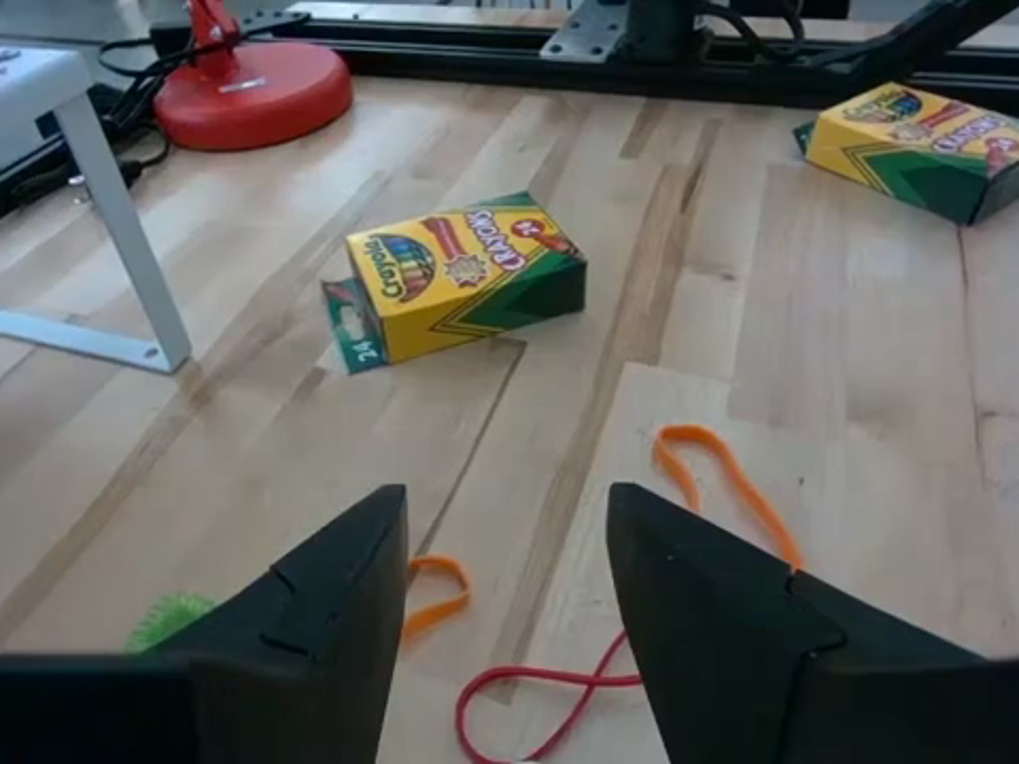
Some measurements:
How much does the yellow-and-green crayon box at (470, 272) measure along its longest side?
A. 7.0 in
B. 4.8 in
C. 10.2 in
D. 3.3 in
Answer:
B
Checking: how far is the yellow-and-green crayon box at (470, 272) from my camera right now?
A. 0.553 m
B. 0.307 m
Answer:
B
